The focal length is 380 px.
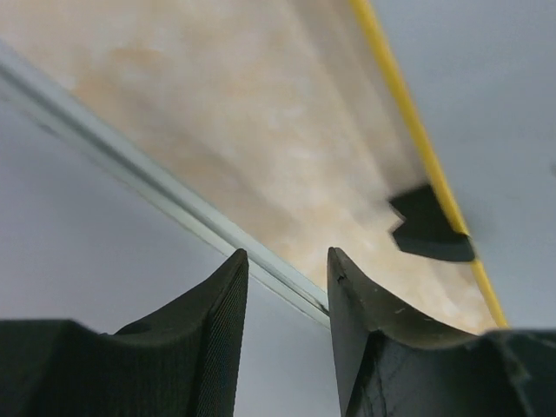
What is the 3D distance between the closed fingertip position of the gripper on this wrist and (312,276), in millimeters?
56

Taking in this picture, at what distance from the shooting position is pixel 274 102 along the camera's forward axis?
14.5 centimetres

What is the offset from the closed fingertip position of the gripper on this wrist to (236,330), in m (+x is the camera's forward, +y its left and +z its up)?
(-0.044, 0.016, -0.015)

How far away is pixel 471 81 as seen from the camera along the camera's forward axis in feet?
0.442

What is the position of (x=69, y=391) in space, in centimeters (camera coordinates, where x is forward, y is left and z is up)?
(3.4, 1.9, -1.6)

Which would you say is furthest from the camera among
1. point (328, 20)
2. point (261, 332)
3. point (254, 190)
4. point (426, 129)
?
point (261, 332)

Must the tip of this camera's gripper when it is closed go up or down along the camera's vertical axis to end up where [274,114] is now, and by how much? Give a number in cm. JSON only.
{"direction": "up", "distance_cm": 5.7}

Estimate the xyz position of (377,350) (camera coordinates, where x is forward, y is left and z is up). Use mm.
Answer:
(62, -17, -24)

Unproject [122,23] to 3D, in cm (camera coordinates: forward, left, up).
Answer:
(13.2, 5.4, 6.5)

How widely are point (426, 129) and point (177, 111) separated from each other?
9.9 cm

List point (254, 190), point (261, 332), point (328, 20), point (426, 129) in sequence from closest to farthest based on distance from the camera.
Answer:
point (328, 20)
point (426, 129)
point (254, 190)
point (261, 332)

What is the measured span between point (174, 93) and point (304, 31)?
55 mm

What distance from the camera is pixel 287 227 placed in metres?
0.182

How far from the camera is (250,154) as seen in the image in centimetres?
15.9

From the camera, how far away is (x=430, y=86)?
137mm

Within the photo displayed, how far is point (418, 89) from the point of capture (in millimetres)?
138

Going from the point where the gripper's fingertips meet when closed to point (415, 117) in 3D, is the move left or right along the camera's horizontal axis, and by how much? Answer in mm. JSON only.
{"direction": "right", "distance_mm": 50}

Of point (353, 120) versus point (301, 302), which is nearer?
point (353, 120)

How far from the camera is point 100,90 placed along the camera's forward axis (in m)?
0.148

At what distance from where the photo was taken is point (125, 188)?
0.223m

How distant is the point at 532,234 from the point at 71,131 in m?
0.240

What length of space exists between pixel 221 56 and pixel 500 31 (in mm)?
97

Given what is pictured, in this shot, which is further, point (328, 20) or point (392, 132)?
point (392, 132)

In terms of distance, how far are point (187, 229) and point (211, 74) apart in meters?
0.123

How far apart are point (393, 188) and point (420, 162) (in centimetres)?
1.6

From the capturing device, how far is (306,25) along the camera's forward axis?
0.421 feet
